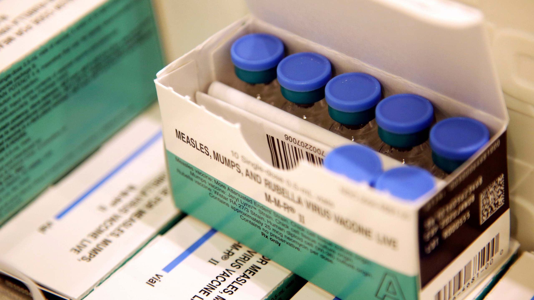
Operator: Let's figure out how wide the glass vial at column 406, row 128 is.
Robot: 0.6 in
Operator: Give the true size of the blue vial cap at column 406, row 182 along its longest axis.
Robot: 0.6 in
Operator: need distance the glass vial at column 406, row 128 to the blue vial cap at column 406, row 182
Robot: 0.7 in
